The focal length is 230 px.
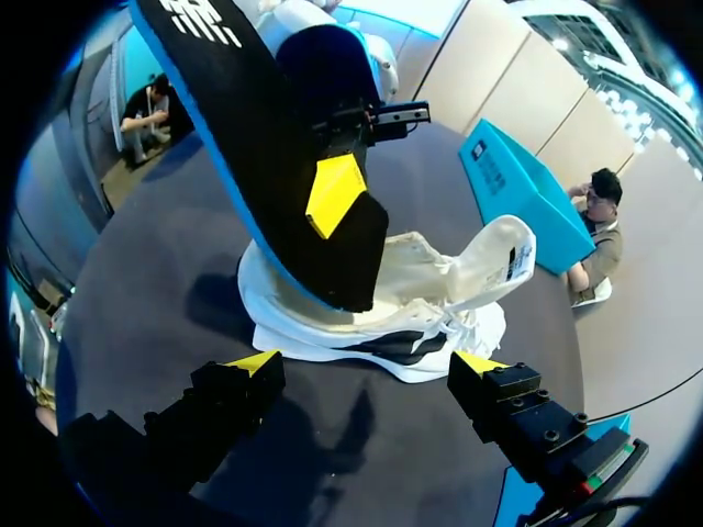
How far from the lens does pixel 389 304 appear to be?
0.226 metres

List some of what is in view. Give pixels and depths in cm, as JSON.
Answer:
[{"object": "insole", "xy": [254, 144], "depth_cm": 6.1}]

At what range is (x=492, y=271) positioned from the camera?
15.9cm

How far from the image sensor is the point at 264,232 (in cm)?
6.8

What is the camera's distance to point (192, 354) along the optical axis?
0.165 m

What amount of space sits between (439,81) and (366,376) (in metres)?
1.992

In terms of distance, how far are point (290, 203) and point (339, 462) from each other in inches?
8.68

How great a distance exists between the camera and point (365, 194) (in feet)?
0.408

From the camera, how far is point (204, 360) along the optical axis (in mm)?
167

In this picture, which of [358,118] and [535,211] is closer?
[358,118]

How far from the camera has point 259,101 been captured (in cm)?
6.0

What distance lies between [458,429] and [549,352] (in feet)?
0.878

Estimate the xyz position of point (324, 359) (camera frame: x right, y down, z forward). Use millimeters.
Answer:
(-40, 84, 203)

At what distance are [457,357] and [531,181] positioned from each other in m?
0.382

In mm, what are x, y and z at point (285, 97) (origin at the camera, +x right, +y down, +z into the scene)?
(-36, -75, 75)

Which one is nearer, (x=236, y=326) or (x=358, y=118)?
(x=358, y=118)

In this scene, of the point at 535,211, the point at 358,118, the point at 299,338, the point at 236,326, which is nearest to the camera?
the point at 358,118

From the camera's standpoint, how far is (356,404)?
0.197m
